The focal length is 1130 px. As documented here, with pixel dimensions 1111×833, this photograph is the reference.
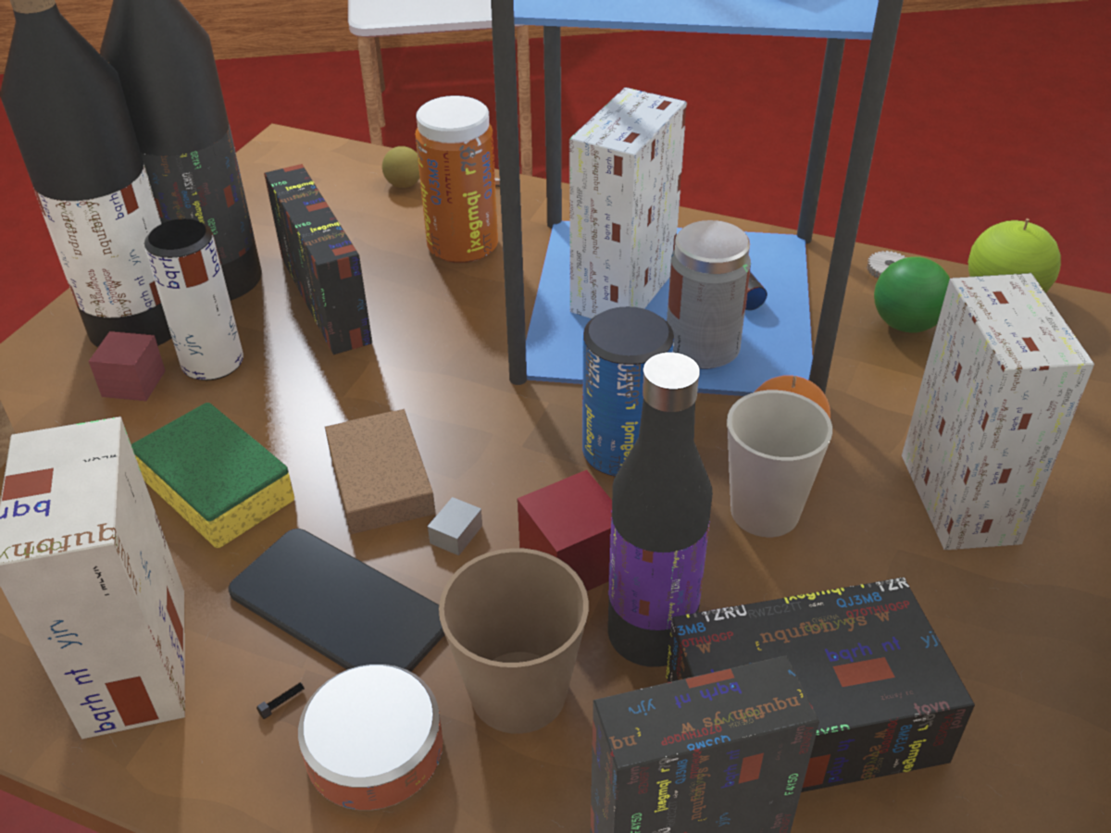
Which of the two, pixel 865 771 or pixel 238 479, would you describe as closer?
pixel 865 771

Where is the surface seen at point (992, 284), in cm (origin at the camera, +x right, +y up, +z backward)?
(29.8, 9.0, -77.1)

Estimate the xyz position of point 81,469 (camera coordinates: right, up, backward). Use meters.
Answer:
(-0.274, -0.031, -0.652)

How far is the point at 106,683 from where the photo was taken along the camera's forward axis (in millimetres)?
682

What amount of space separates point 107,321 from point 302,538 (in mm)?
305

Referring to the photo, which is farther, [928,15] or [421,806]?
[928,15]

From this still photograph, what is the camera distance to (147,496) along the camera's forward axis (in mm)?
726

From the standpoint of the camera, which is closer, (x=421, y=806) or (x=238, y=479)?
(x=421, y=806)

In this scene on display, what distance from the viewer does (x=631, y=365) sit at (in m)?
0.80

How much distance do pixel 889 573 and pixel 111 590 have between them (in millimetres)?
517

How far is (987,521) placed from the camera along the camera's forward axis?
2.631 feet

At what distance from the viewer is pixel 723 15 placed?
2.466ft

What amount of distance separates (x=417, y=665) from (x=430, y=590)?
6.3 centimetres

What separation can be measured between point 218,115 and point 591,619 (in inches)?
21.03

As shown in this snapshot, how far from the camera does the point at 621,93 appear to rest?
3.178 feet

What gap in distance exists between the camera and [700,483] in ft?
2.15

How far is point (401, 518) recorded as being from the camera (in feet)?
2.76
